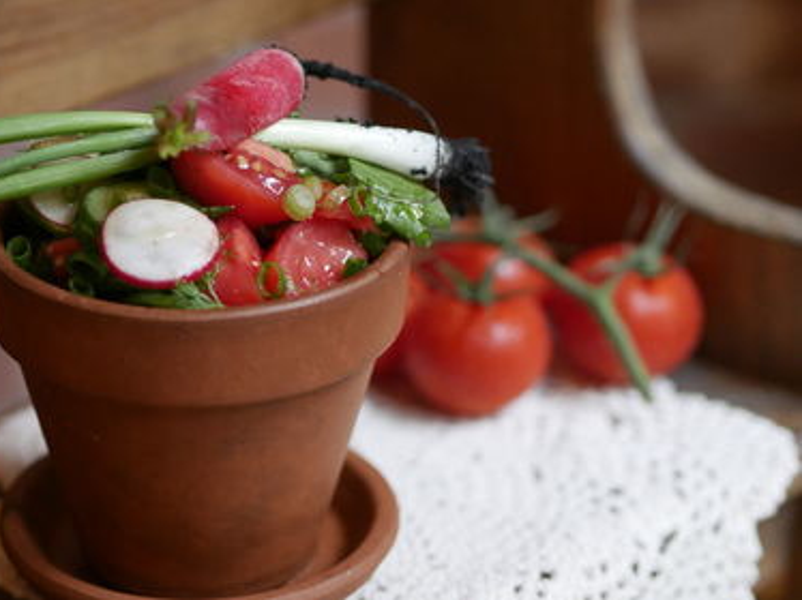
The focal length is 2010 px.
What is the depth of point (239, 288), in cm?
49.0
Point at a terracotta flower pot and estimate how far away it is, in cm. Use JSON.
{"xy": [194, 421], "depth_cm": 48.6}
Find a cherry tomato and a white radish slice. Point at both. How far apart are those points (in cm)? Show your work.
Cherry tomato: pixel (640, 311), depth ≈ 68.3 cm
White radish slice: pixel (159, 243), depth ≈ 47.3 cm
Offset in the image plane ≈ 15.3 cm
Depth offset = 68.3 - 47.3 = 21.0 cm
Straight-line distance = √(offset in the image plane² + depth offset²) = √(15.3² + 21.0²) = 26.0 cm
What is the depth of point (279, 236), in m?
0.501
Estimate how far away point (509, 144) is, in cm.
78.2
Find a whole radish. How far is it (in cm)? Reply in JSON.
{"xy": [234, 103], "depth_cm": 48.8}
